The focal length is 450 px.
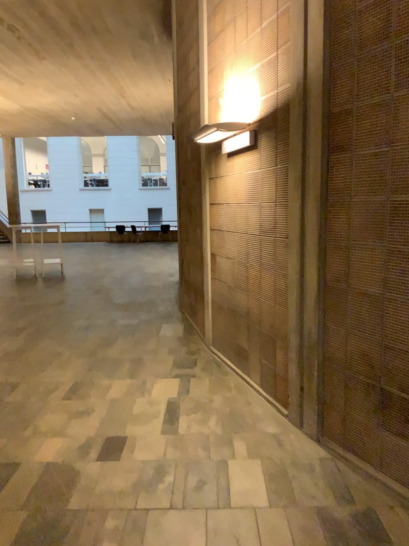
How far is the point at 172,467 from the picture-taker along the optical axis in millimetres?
2707

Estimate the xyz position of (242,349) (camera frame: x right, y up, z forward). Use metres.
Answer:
(0.34, -0.70, 4.05)

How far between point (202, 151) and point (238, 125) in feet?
4.62

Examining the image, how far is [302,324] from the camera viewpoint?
2.98 meters

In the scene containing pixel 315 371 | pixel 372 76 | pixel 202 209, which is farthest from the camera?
pixel 202 209

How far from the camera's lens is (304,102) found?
9.06 feet

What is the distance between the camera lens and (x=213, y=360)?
4586 mm

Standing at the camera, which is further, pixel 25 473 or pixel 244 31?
pixel 244 31

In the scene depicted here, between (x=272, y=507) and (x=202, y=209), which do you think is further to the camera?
(x=202, y=209)

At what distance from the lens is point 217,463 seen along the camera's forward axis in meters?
2.75

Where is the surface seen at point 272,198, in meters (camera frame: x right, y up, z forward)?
(0.49, 0.53, 3.28)

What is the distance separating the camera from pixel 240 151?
3771mm

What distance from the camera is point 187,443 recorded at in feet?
9.75

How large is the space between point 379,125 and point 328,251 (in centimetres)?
77

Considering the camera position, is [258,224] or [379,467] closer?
[379,467]

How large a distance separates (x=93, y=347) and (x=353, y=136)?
356cm

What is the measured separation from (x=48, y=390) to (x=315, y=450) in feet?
7.44

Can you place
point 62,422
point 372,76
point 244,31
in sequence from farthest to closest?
point 244,31 > point 62,422 > point 372,76

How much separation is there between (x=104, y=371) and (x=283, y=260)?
2108mm

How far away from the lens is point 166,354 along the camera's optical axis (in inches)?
187

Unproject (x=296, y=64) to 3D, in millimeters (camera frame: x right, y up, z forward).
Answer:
(580, 1323, 2895)

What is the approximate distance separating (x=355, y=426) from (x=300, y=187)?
148 centimetres

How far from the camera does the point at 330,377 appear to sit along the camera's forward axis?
9.23ft
